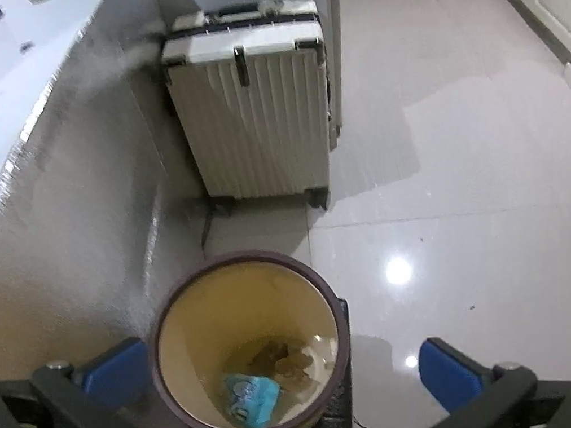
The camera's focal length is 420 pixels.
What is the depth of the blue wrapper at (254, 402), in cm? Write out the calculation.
Real size: about 7.7 cm
Endpoints: (228, 400), (275, 405)
Size in the image = sqrt((275 - 228)^2 + (405 - 400)^2) = 47 px
Distance from the camera = focal length * real size / size in the image = 420 * 7.7 / 47 = 68.8 cm
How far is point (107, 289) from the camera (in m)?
0.555
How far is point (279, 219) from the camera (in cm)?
119.7
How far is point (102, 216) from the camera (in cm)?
56.1
